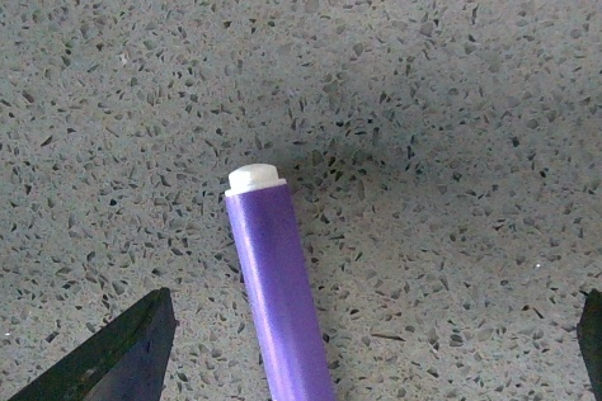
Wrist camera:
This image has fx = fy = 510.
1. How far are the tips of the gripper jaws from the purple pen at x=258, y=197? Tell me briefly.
3.7 centimeters from the fingertips.
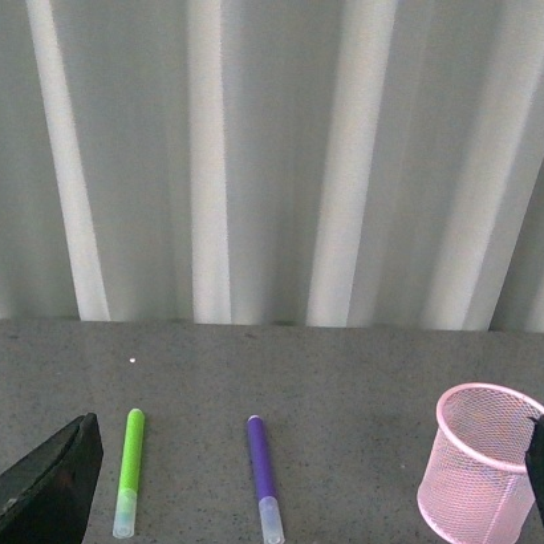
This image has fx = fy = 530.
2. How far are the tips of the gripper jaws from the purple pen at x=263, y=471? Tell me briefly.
36.0 centimeters from the fingertips.
